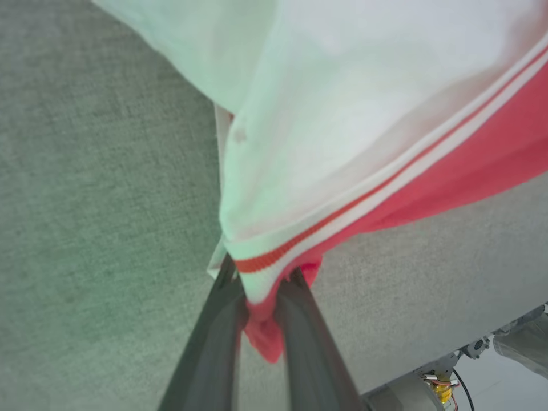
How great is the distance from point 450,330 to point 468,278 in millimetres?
41

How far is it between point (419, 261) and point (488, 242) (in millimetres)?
43

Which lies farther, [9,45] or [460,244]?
[460,244]

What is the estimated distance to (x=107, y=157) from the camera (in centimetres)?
9.0

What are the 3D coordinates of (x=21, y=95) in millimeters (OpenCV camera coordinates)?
(-77, -34, 78)

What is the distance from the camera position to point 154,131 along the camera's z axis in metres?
0.092

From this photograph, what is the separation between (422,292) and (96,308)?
15.8 cm

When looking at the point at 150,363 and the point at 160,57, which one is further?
the point at 150,363

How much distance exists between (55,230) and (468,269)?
195 mm

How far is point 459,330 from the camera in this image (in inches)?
7.02

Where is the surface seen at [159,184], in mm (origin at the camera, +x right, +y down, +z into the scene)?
(-41, -8, 97)

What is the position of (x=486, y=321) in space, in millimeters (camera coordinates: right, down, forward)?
(139, 76, 184)

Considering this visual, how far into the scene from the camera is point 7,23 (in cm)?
7.2

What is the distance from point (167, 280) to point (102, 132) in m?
0.060

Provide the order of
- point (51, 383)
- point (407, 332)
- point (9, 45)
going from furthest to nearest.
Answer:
point (407, 332) > point (51, 383) > point (9, 45)

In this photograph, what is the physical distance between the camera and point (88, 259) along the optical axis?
0.099 meters

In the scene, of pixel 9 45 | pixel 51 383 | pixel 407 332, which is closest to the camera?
pixel 9 45

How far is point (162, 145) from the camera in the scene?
9.4 centimetres

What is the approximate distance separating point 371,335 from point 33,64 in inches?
7.41

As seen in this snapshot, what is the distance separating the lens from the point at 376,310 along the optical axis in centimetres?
14.9

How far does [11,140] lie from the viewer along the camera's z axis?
8.1 cm

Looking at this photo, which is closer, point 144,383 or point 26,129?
point 26,129

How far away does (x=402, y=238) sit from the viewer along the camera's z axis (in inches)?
5.32
